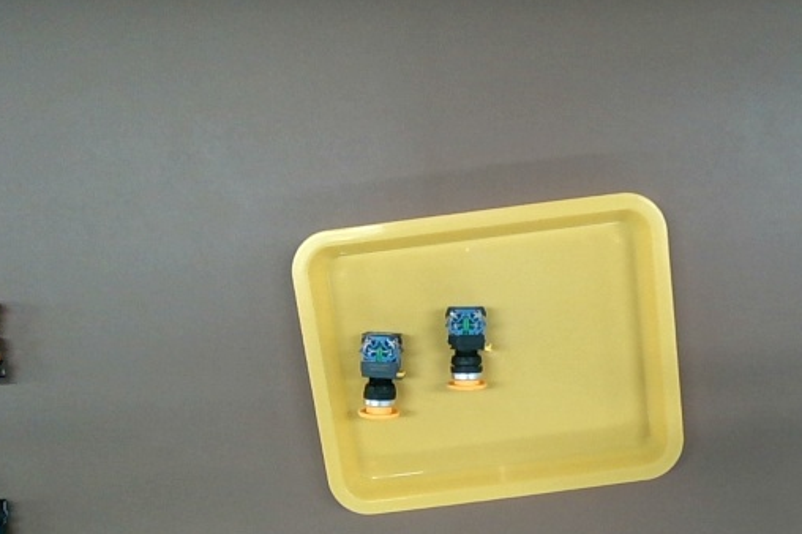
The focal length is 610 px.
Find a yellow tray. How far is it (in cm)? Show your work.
Position in the image: (578, 409)
Edge pixels: (311, 376), (673, 331)
Apparent span = √((673 − 311)² + (376 − 331)²) = 365 px
Physical span ≈ 33.4 cm
Depth = focal length × physical span ÷ apparent span = 610 × 33.4 ÷ 365 = 55.8 cm
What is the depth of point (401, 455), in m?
0.595
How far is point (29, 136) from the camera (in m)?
0.546
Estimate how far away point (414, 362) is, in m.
0.581
